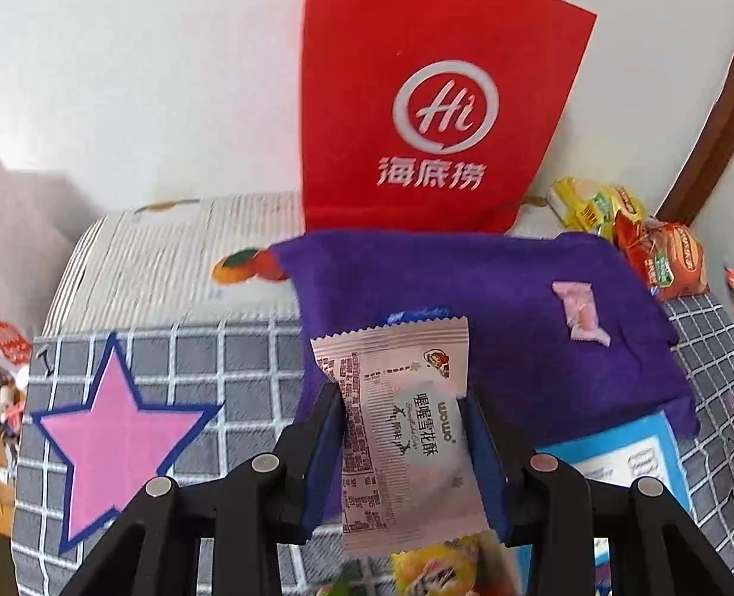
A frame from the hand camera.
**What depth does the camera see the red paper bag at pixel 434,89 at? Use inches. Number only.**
9.4

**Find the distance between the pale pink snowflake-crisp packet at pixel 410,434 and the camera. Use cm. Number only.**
10.6

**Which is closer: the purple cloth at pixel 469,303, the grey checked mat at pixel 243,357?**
grey checked mat

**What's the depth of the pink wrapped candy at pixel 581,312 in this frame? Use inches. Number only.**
12.1

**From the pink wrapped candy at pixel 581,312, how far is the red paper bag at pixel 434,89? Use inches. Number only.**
9.5

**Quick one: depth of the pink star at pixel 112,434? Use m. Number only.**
0.218

